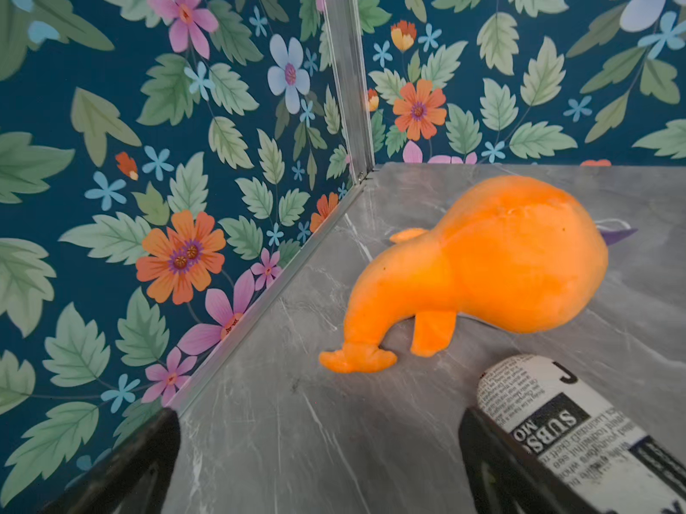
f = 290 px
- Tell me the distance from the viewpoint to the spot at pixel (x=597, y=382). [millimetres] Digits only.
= 212
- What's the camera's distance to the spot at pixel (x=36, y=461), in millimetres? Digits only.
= 226
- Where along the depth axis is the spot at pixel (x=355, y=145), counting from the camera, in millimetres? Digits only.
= 562
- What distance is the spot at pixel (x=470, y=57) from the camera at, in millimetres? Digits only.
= 420
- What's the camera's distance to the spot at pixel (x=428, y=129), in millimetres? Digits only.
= 504
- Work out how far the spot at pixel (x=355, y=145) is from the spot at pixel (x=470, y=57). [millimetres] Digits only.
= 221
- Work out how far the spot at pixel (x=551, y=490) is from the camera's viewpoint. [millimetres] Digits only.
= 64
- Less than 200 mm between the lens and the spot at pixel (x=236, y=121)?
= No
